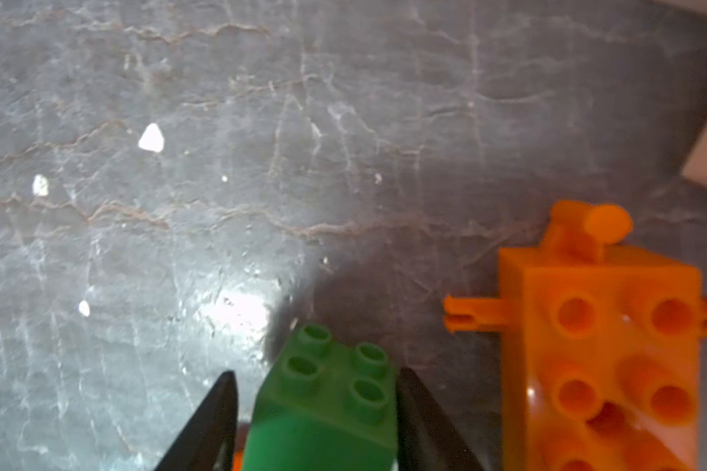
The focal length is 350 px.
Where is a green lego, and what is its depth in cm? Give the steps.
Location: (327, 408)
Endpoints: (253, 411), (397, 451)
Size in pixels = sqrt((397 - 253)^2 + (451 - 411)^2) = 149 px
True size ≈ 3.1 cm
Depth = focal length * true size / size in pixels = 350 * 3.1 / 149 = 7.3 cm
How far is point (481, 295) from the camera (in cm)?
9.5
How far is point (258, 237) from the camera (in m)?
0.107
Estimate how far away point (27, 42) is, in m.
0.119
